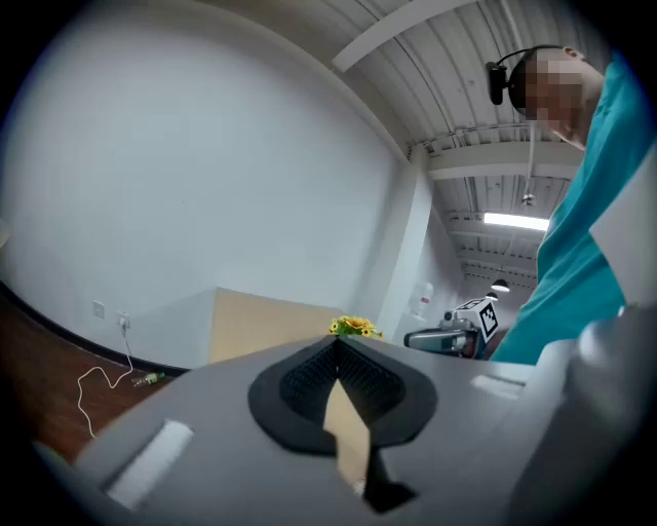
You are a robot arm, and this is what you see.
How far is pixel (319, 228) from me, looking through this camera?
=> Measured from the camera, pixel (319, 228) is 1.13 m away.
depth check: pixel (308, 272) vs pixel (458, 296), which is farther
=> Of pixel (308, 272) and pixel (458, 296), the one farther from the camera is pixel (458, 296).
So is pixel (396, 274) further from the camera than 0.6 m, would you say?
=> yes
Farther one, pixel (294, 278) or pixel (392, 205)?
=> In terms of distance to the camera, between pixel (294, 278) and pixel (392, 205) the larger belongs to pixel (392, 205).
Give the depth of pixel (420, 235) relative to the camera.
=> From the lens, pixel (420, 235) is about 1.63 m away.
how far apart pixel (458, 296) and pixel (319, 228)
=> The distance separating pixel (458, 296) and pixel (319, 228) is roughly 5.78 m.
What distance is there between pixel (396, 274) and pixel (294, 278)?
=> Pixel (294, 278) lies at a distance from pixel (396, 274) of about 0.98 m.
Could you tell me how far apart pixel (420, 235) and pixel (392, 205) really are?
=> Straight-line distance, pixel (420, 235) to pixel (392, 205): 0.47 m.
